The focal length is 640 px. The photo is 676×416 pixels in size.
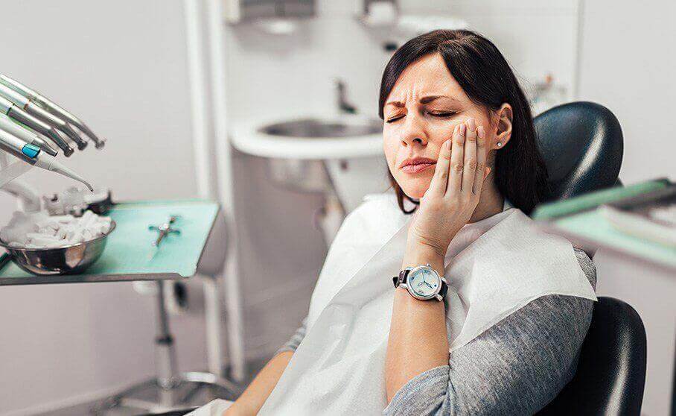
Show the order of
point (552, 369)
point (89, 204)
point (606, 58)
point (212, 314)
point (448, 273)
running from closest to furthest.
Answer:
point (552, 369), point (448, 273), point (89, 204), point (606, 58), point (212, 314)

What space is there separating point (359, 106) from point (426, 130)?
4.93 ft

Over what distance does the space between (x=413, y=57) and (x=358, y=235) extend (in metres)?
0.42

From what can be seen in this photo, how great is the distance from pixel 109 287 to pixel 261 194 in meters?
0.66

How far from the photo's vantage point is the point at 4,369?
2086mm

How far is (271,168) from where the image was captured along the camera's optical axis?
2.17m

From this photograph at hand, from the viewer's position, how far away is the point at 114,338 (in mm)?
2264

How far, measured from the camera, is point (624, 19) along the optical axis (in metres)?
1.84

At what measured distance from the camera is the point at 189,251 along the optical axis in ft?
4.00

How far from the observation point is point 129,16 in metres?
2.04

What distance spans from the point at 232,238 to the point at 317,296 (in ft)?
3.30

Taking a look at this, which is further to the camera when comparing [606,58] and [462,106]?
[606,58]

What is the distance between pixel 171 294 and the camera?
236cm

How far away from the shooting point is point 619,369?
37.4 inches

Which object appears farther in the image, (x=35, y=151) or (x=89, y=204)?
(x=89, y=204)

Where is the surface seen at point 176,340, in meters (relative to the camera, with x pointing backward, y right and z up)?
(-2.42, -0.62, -0.50)

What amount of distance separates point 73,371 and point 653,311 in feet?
6.23

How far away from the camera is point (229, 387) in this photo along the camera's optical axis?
2.29 m

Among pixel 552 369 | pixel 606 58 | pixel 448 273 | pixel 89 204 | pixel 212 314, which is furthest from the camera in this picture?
pixel 212 314

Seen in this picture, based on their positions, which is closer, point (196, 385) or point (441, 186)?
point (441, 186)

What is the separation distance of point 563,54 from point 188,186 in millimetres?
1356

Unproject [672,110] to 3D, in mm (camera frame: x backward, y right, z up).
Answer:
(-1731, 910, 264)

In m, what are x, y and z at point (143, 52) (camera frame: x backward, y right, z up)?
(-2.09, -0.64, 0.51)
